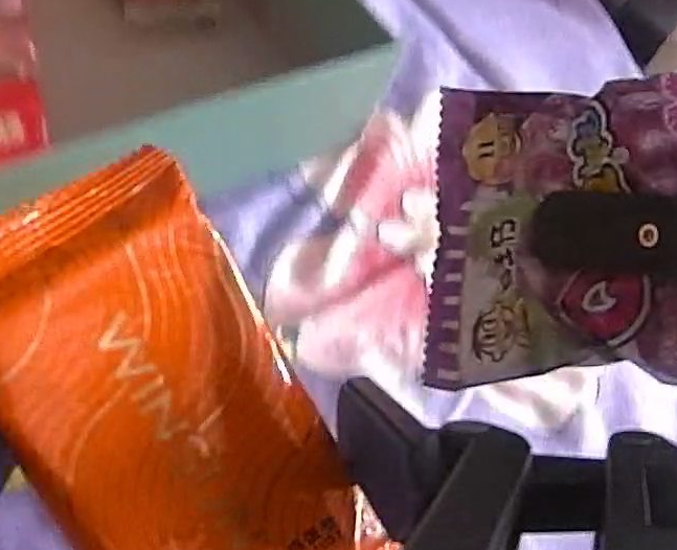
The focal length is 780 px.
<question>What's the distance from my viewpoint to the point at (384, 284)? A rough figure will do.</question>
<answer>29 cm.</answer>
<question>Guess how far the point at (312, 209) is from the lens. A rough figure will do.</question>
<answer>30 cm.</answer>
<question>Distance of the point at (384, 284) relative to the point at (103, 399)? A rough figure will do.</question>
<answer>18 cm.</answer>
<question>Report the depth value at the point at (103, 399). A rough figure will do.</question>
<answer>13 cm.</answer>
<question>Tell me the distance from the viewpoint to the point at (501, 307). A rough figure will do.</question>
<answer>21 cm.</answer>
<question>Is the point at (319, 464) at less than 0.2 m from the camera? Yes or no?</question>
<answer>Yes.</answer>
